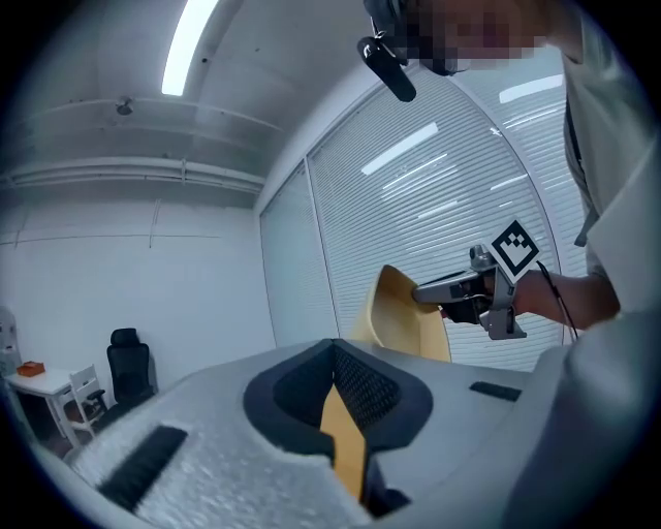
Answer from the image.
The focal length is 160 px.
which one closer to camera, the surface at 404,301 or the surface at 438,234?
Should be the surface at 404,301.
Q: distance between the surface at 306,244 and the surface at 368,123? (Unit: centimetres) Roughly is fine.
Straight line: 94 cm.
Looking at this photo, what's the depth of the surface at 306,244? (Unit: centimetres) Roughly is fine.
119 cm or so.
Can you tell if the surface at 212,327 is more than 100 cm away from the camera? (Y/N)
Y
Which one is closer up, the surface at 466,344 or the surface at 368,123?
The surface at 466,344 sits closer.
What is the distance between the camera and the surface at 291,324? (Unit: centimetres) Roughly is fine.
I'd estimate 139 cm.
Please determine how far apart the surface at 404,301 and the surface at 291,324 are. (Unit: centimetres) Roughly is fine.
roughly 136 cm
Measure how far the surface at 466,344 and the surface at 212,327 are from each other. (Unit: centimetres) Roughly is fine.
It comes to 218 cm.
